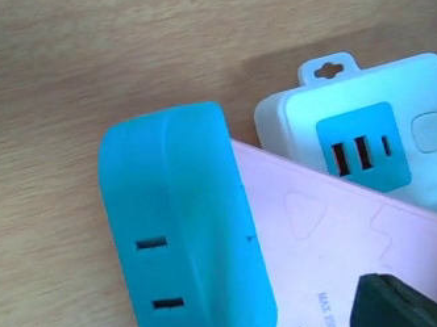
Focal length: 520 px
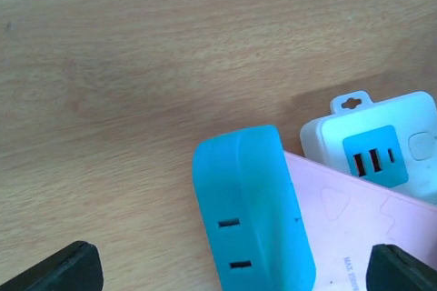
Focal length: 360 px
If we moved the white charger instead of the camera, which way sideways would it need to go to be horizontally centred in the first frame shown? left
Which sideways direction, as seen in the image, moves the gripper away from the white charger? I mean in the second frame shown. left
